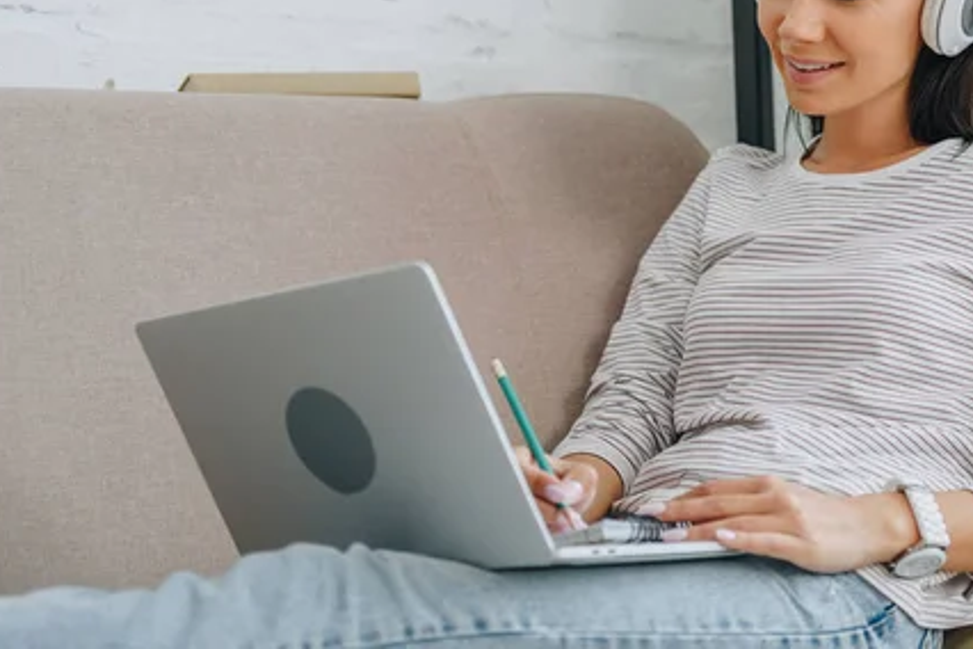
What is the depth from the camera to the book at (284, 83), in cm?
173.5
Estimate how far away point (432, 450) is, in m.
1.149
